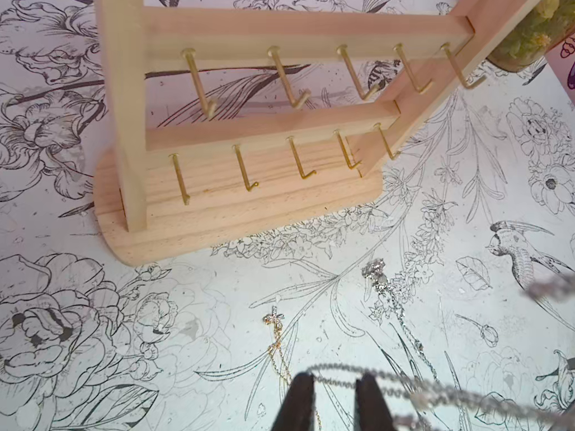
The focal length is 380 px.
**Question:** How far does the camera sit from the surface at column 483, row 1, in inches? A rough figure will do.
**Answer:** 8 in

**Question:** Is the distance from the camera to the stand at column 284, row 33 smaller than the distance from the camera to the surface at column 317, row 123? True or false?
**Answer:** true

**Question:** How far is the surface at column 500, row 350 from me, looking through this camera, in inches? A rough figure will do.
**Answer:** 15 in

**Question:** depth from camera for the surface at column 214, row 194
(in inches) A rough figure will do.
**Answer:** 12 in

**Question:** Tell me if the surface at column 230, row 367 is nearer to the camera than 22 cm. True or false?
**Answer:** false

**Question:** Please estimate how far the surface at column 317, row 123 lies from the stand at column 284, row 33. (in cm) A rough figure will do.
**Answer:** 10 cm

